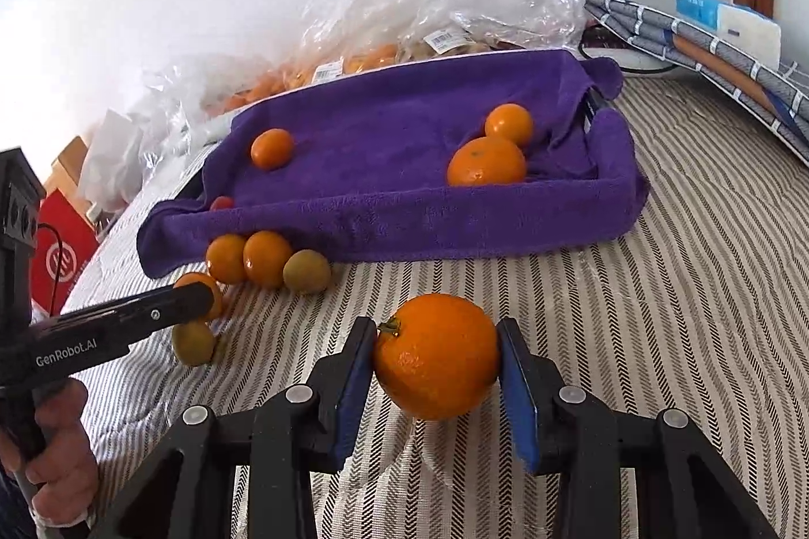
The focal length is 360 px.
If the smaller orange seen at (x=273, y=147) got shoved away from the large orange seen at (x=436, y=352), would it move to the right from the camera's view? Answer: No
In the picture, is moving to the smaller orange seen at (x=273, y=147) from the centre a move away from or towards the right edge? Answer: Away from
If you ran a tape measure from the lens to each object, which of the smaller orange seen at (x=273, y=147) or the large orange seen at (x=436, y=352) would give the smaller reading? Answer: The large orange
